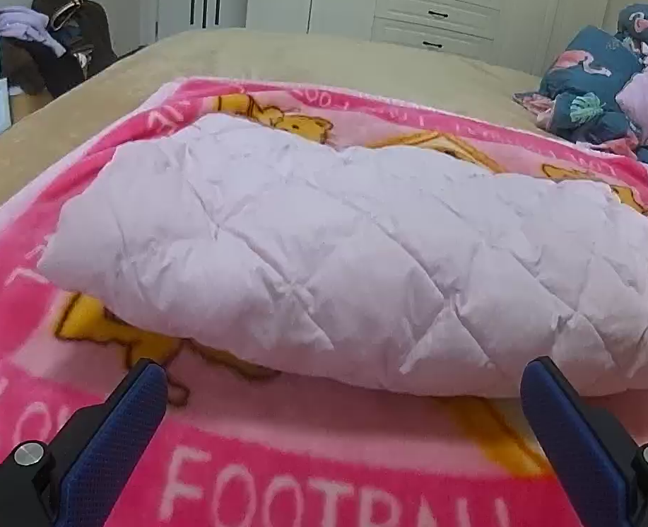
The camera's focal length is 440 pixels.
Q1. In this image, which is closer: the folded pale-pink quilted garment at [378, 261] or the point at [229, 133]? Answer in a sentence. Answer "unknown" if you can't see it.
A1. Comparing the folded pale-pink quilted garment at [378, 261] and the point at [229, 133], the smaller distance from the camera belongs to the folded pale-pink quilted garment at [378, 261].

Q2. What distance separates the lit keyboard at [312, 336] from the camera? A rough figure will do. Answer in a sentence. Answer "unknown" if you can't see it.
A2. unknown

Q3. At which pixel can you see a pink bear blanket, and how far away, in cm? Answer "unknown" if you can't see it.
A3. [343, 516], 23 centimetres

